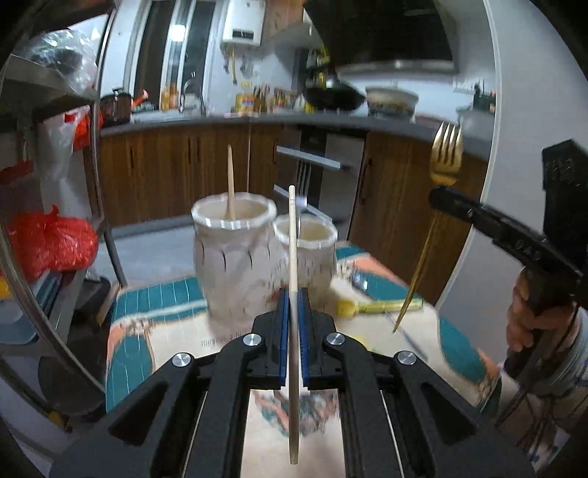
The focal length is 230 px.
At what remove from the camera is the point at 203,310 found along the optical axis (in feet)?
0.849

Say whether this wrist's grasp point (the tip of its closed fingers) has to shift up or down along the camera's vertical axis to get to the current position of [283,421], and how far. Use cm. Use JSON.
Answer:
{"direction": "down", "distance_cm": 12.2}

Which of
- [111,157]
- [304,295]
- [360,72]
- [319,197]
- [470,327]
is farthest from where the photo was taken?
[360,72]

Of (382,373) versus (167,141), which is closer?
(382,373)

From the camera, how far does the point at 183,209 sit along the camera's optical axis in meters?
1.474

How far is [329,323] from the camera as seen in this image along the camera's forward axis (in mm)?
92

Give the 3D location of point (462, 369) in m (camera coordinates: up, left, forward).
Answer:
(-0.159, -0.212, 0.185)

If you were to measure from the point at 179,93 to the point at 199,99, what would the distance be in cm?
22.8

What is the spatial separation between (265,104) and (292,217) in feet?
6.335

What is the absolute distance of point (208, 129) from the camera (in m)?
1.307

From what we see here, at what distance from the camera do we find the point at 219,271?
0.649 ft

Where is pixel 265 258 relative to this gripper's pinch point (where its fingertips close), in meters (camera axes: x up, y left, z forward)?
(0.019, 0.024, 0.081)

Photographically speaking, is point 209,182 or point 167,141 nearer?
point 167,141

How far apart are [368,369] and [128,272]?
1351 millimetres

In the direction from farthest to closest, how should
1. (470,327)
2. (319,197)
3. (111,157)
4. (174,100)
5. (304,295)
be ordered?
(174,100)
(111,157)
(319,197)
(470,327)
(304,295)

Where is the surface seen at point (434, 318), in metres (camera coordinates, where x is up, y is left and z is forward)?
(-0.113, -0.210, 0.268)

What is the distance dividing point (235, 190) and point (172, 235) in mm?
570

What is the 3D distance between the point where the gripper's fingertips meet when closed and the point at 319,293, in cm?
15.0

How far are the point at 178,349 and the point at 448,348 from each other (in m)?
0.330

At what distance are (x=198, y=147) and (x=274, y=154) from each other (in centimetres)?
56.3

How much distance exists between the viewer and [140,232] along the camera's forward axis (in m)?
1.359

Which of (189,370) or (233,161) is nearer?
(189,370)

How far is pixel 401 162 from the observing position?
0.559 m

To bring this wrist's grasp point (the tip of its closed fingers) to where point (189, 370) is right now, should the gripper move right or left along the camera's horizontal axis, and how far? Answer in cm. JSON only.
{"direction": "left", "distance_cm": 3.5}

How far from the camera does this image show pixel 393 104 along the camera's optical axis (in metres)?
0.725

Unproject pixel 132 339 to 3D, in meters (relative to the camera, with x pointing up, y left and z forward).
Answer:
(-0.113, 0.182, 0.194)

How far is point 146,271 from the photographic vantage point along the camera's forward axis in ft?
3.498
